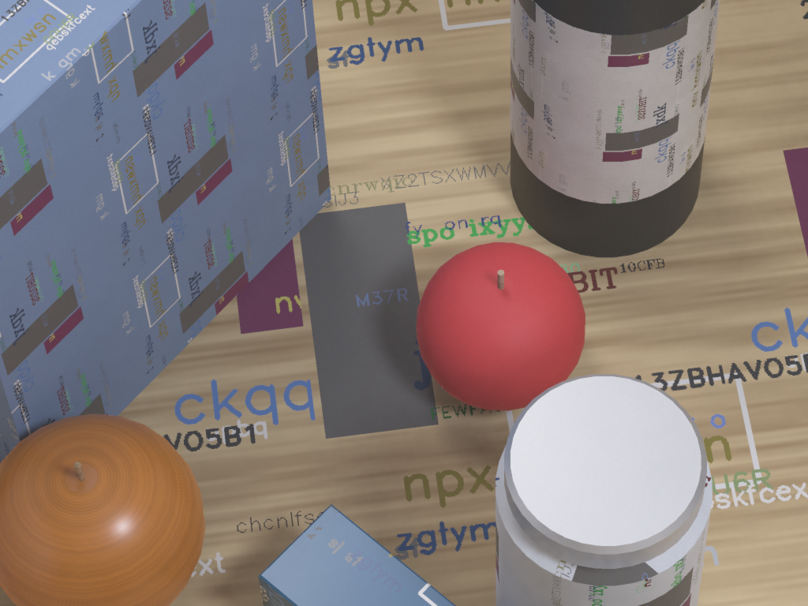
Camera-to-point at (667,48) range? [centimeters]
About 102.5 cm
Any idea how far the point at (667,48) is from the jar at (602,499)? [centimeters]
About 17.8 cm
What's the depth to the jar at (602,499)? [centimeters]
About 93.9 cm
How far is the point at (649,511) away from the point at (192,570)? [centimeters]
About 19.0 cm
From where this photo was taken, how far away is the point at (649,511)? [centimeters]
About 93.6 cm
Looking at this photo, what's the depth of the point at (562,462)? [centimeters]
About 94.6 cm
Based on this photo, what's the distance between the point at (17,508) and the point at (718,70)? [centimeters]
About 35.4 cm
